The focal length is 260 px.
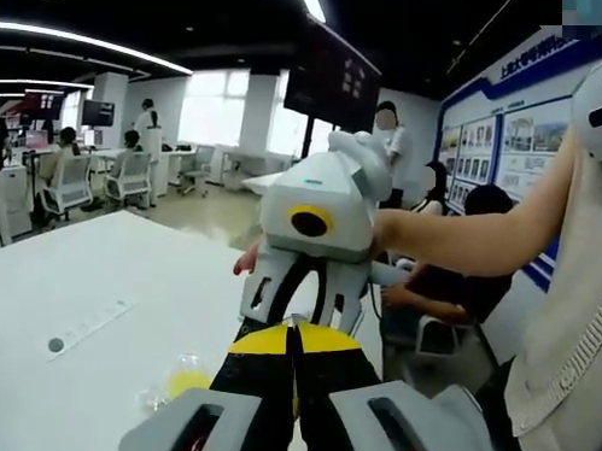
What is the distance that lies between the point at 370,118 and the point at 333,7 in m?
2.178

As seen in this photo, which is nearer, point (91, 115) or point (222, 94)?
point (91, 115)

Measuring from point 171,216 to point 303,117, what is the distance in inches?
121.74

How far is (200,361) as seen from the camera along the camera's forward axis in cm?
40.8

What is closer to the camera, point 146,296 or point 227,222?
point 146,296

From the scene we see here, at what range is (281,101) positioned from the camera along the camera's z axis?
4706mm

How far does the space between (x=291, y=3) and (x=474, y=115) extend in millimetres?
2654

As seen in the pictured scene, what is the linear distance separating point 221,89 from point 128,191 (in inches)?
135.20

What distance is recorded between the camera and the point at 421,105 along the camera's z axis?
3941mm

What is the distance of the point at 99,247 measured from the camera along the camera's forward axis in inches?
26.29

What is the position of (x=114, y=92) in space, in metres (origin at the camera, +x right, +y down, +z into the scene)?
(-4.565, -3.161, 4.342)

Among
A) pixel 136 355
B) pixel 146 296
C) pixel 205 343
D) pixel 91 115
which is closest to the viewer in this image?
pixel 136 355

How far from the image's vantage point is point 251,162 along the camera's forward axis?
16.166ft

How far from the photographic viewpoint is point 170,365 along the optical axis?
373 mm

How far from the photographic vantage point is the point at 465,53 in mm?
2212

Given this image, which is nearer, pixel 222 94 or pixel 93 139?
pixel 93 139

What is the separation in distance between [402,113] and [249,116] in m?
3.051

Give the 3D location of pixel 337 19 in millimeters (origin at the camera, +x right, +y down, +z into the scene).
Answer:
(471, -2482, 2346)

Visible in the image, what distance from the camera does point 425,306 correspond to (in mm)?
888

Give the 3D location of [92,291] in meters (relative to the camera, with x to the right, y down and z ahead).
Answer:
(-0.525, 0.181, 0.473)

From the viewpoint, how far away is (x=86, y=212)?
249.2 cm

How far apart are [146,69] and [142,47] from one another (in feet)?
5.267

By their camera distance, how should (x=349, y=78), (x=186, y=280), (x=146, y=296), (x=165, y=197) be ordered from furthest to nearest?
(x=165, y=197) → (x=349, y=78) → (x=186, y=280) → (x=146, y=296)
